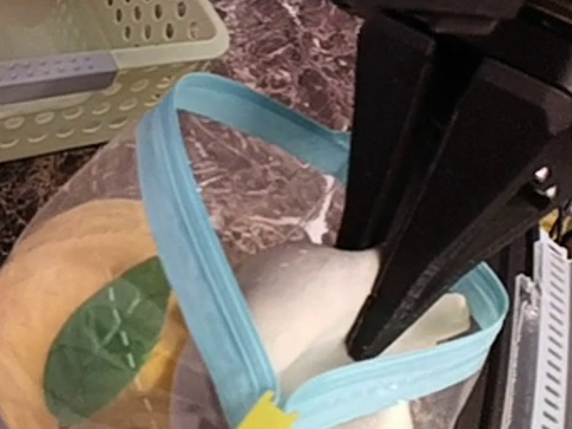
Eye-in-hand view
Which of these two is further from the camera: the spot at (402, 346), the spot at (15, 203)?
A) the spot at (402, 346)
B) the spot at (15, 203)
B) the spot at (15, 203)
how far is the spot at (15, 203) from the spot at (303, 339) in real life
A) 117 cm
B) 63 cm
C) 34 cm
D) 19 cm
D) 19 cm
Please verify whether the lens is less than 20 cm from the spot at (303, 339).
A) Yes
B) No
A) Yes
